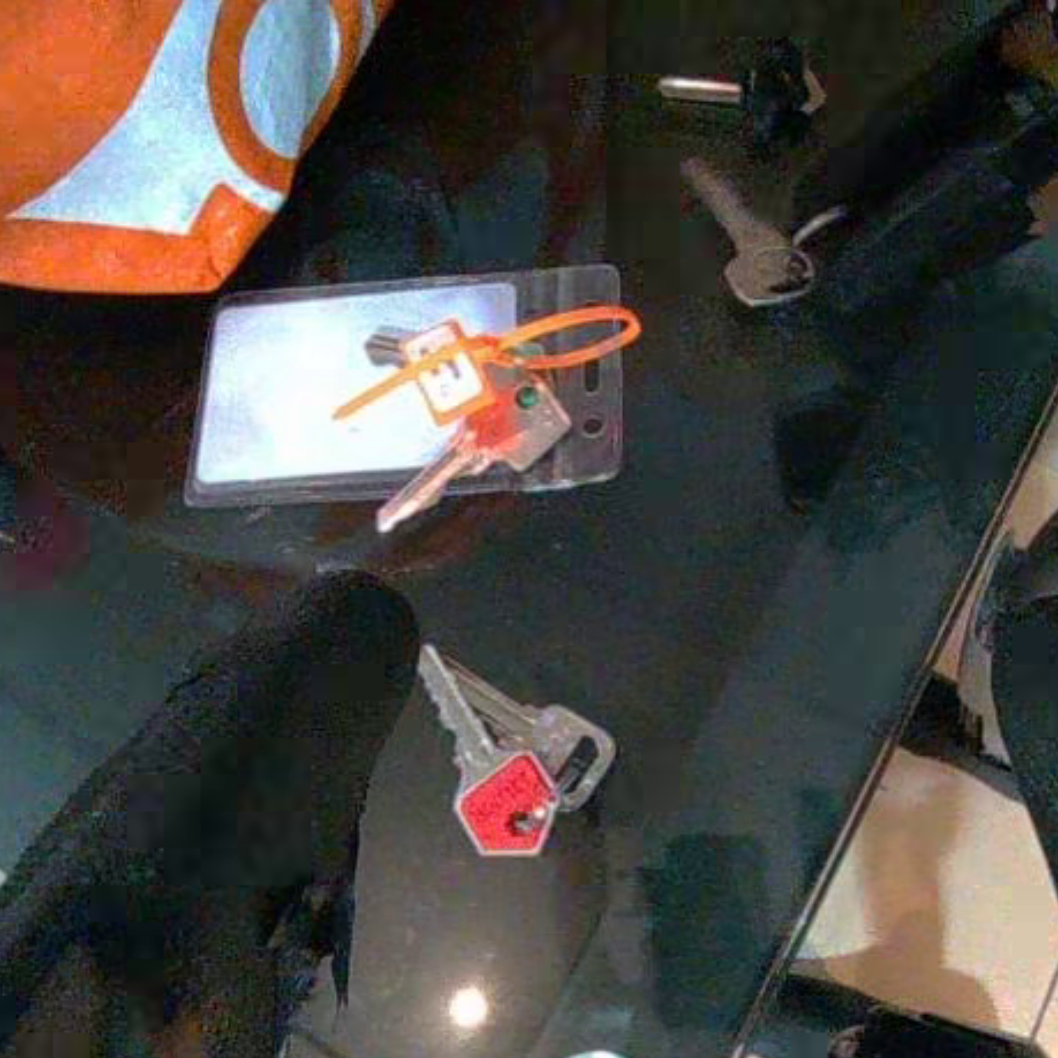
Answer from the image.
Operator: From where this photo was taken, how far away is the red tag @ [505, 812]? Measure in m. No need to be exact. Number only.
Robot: 0.20
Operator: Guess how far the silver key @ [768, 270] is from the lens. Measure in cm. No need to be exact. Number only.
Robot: 24
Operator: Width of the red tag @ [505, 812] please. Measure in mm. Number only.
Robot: 21
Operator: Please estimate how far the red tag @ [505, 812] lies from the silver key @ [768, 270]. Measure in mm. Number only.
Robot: 150
